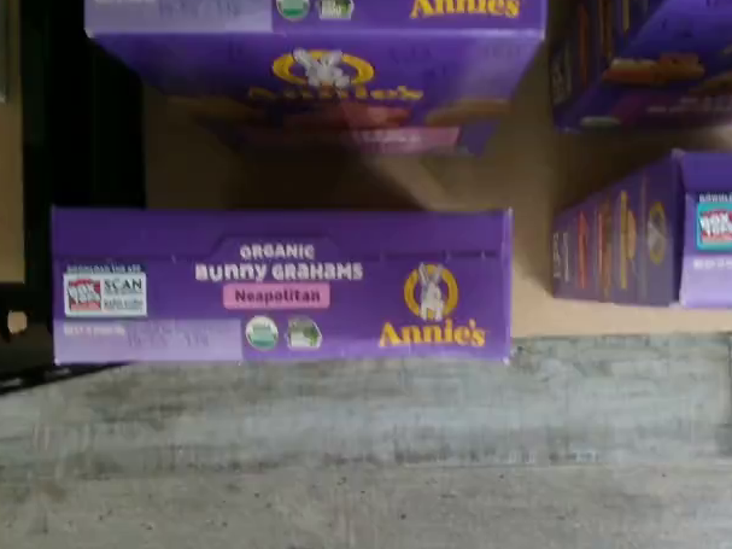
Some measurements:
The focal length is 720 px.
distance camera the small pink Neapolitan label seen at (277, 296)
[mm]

213 millimetres

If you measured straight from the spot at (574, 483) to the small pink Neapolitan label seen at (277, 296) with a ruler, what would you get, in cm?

32.9 centimetres

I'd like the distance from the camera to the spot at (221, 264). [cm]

21.4 centimetres

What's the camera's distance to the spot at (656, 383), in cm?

46.8 centimetres

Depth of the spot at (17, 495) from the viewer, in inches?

19.8 inches

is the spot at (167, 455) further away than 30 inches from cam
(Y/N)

N

